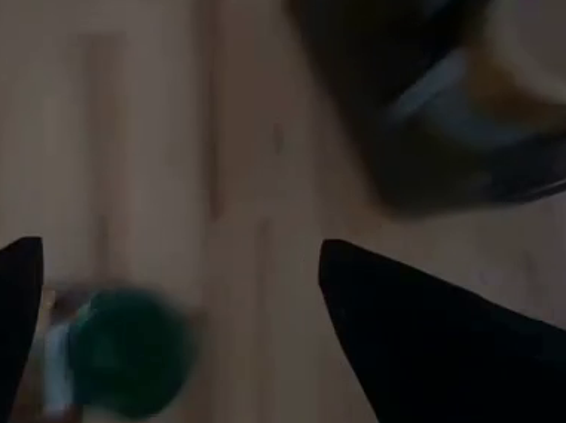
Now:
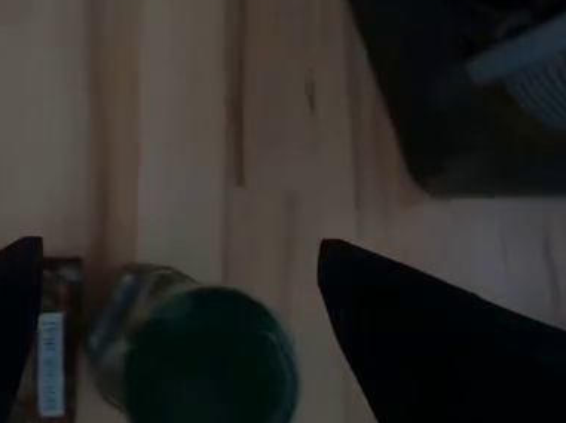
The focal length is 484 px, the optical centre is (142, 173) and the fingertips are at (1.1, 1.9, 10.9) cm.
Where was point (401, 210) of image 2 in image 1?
[367, 228]
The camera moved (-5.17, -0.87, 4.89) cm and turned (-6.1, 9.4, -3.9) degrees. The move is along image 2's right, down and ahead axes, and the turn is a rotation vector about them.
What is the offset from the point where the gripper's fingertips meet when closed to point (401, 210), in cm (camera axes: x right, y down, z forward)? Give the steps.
Same point in image 1: (367, 228)
Lens distortion: small
With the camera's turn undone = (367, 228) rotated by (6.1, -9.4, 3.9) degrees = (273, 186)
Parallax in x = 273 - 401 = -128 px
Pixels from centre = 273 - 142 = 131 px
Depth = (focal length * move right - pixels from centre * move ahead) / parallax = (484 * (-5.17) - 131 * 4.89) / (-128) = (-2502.28 - 640.59) / (-128) = -3142.87 / (-128) = 24.6 cm
Right of the camera: about 13.4 cm
Down from the camera: about 1.8 cm
Offset = (right, down, depth) - fingertips = (13.4, 1.8, 24.6) - (1.1, 1.9, 10.9) = (12.3, -0.1, 13.7) cm
If I closed now, would that point be between the fingertips? no
